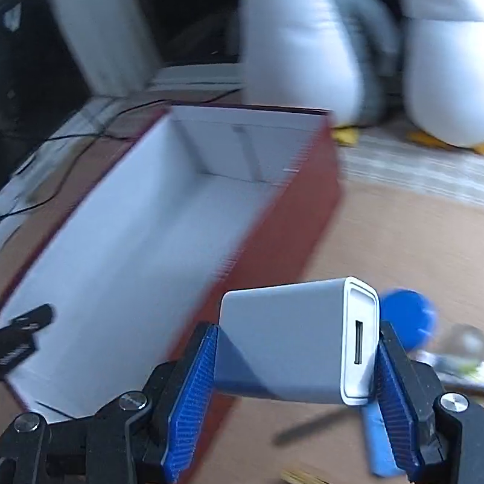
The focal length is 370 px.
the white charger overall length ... 5 cm.
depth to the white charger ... 10 cm.
